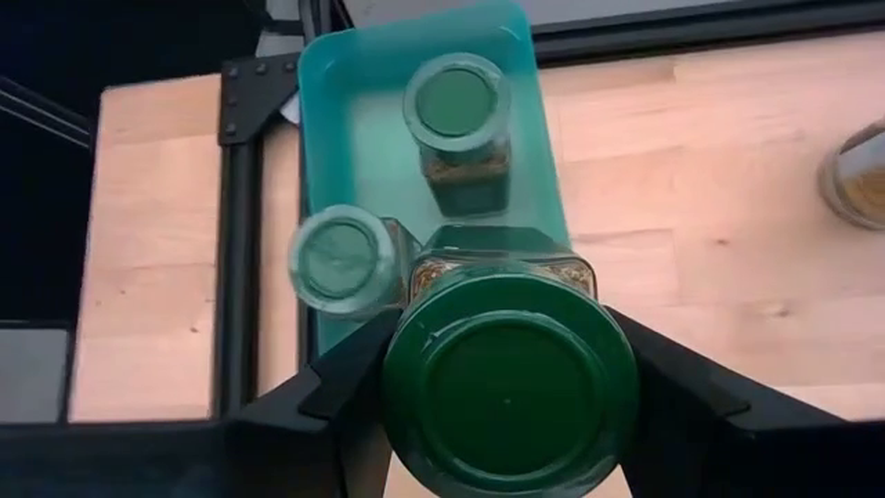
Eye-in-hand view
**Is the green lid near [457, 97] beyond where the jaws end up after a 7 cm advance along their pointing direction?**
yes

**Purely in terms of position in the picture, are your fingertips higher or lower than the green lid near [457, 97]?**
lower

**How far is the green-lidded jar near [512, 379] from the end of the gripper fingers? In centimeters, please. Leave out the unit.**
3.4

